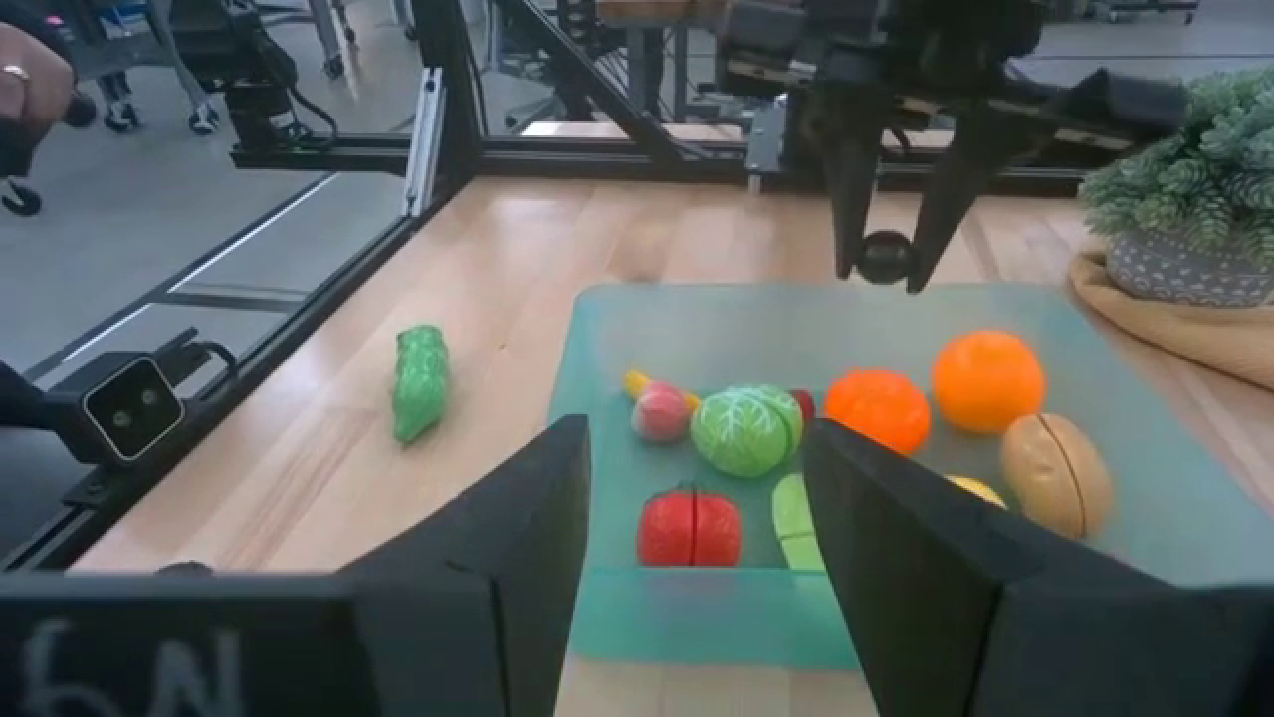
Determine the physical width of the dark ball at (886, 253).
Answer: roughly 0.9 in
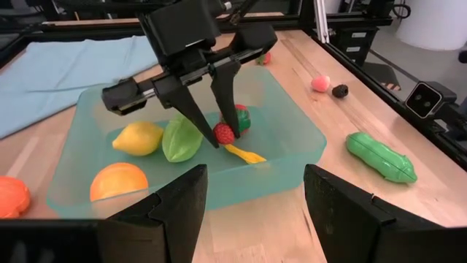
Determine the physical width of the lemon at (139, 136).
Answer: roughly 1.9 in
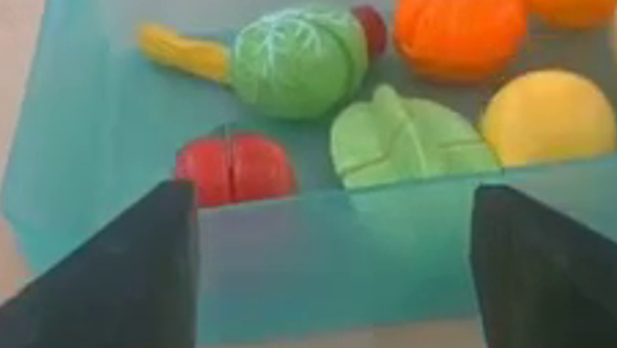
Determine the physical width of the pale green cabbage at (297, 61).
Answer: roughly 2.1 in
